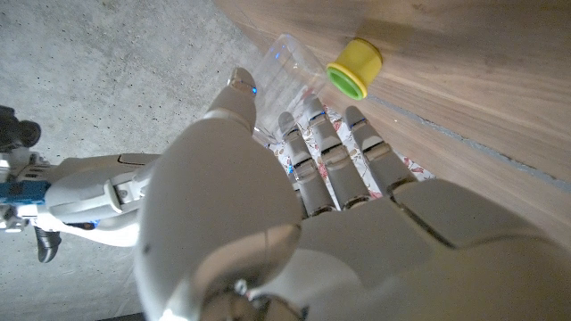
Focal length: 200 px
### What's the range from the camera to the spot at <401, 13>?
142 millimeters

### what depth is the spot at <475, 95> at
158 millimeters

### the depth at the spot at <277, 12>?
307 millimeters

